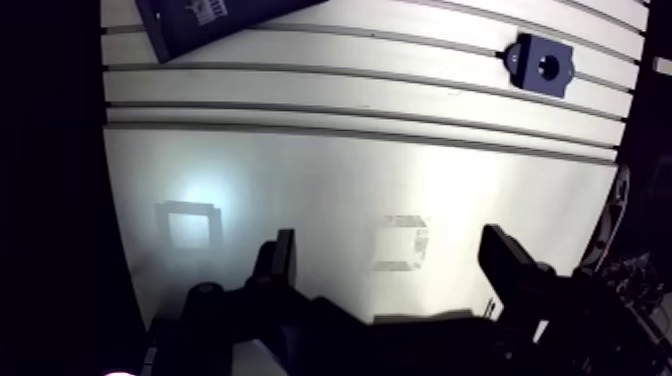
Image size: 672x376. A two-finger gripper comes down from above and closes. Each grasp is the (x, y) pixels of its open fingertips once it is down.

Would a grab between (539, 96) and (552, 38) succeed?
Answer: Yes

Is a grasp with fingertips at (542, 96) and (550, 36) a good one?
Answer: Yes

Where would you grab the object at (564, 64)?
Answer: [[534, 96], [545, 33]]

